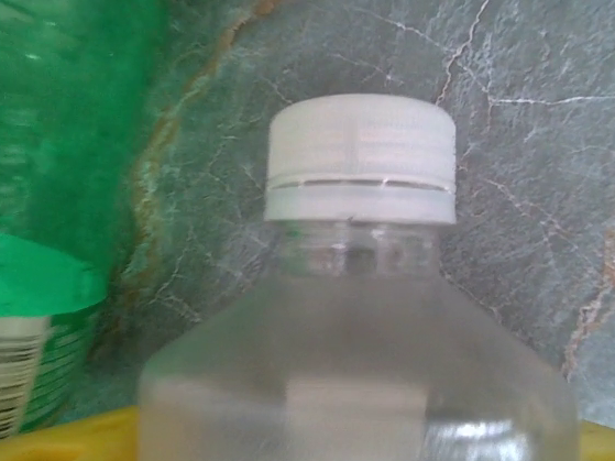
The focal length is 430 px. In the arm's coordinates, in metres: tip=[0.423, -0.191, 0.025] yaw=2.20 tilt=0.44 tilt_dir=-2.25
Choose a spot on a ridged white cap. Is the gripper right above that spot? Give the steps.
Ridged white cap: pixel (360, 169)
Going straight down, the gripper lands at: (324, 425)
Error right in the image ≈ 0.009 m
Error up in the image ≈ 0.050 m
Image right, in the arm's axes = (cos(yaw), sin(yaw)) = (cos(2.20), sin(2.20)) = (-0.589, 0.808)
Image up, in the arm's axes = (-sin(yaw), cos(yaw)) = (-0.808, -0.589)
Move = error right · image right + error up · image up = 0.009 · (-0.589, 0.808) + 0.050 · (-0.808, -0.589) = (-0.046, -0.022) m
Goal = tip + move = (0.423, -0.191) + (-0.046, -0.022) = (0.377, -0.213) m
Distance to move = √((-0.046)² + (-0.022)²) = 0.051 m
Lined up (within 0.02 m)? 0.051 ≥ 0.02, so no
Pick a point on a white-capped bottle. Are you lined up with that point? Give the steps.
White-capped bottle: pixel (310, 445)
Going straight down, the gripper lands at: (324, 425)
Error right in the image ≈ 0.003 m
Error up in the image ≈ 0.013 m, ignoring height (the point only appears below the landing spot because of the viewpoint)
Image right, in the arm's axes = (cos(yaw), sin(yaw)) = (cos(2.20), sin(2.20)) = (-0.589, 0.808)
Image up, in the arm's axes = (-sin(yaw), cos(yaw)) = (-0.808, -0.589)
Move = error right · image right + error up · image up = 0.003 · (-0.589, 0.808) + 0.013 · (-0.808, -0.589) = (-0.012, -0.005) m
Goal = tip + move = (0.423, -0.191) + (-0.012, -0.005) = (0.411, -0.196) m
Distance to move = √((-0.012)² + (-0.005)²) = 0.013 m
Lined up (within 0.02 m)? 0.013 < 0.02, so yes
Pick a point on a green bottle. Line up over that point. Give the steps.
Green bottle: pixel (62, 66)
Going straight down, the gripper lands at: (324, 425)
Error right in the image ≈ -0.041 m
Error up in the image ≈ 0.069 m
Image right, in the arm's axes = (cos(yaw), sin(yaw)) = (cos(2.20), sin(2.20)) = (-0.589, 0.808)
Image up, in the arm's axes = (-sin(yaw), cos(yaw)) = (-0.808, -0.589)
Move = error right · image right + error up · image up = -0.041 · (-0.589, 0.808) + 0.069 · (-0.808, -0.589) = (-0.032, -0.074) m
Goal = tip + move = (0.423, -0.191) + (-0.032, -0.074) = (0.391, -0.265) m
Distance to move = √((-0.032)² + (-0.074)²) = 0.081 m
Lined up to begin with (within 0.02 m)? 0.081 ≥ 0.02, so no
